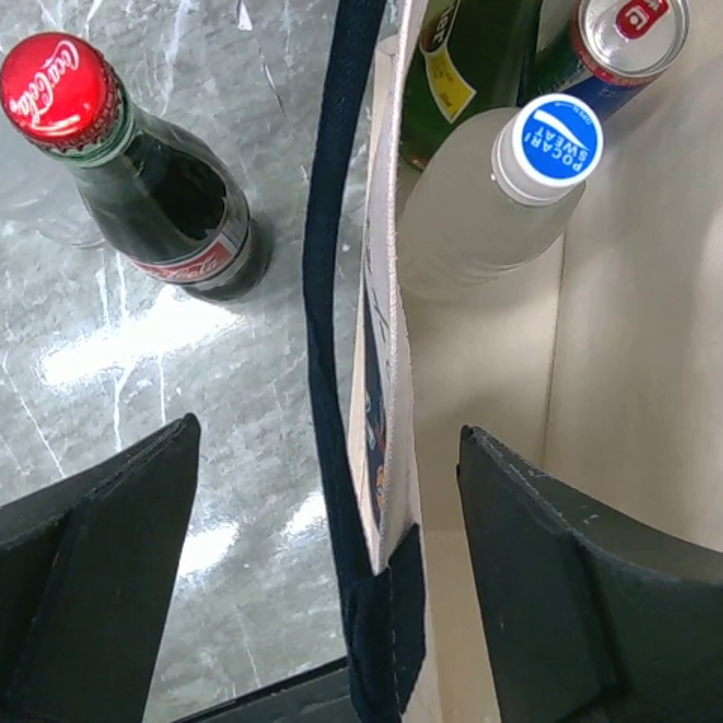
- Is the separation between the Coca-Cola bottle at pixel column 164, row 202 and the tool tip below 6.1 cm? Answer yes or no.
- no
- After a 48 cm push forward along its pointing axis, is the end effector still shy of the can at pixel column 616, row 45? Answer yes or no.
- no
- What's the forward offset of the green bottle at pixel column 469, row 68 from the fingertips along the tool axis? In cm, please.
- 19.0 cm
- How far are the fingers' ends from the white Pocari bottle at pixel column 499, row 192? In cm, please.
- 10.4 cm
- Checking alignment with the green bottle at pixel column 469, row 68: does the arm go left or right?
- right
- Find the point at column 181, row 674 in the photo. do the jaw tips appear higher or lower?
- higher
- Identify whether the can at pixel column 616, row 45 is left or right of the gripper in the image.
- right
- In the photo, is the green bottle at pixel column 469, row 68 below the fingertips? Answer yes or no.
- no
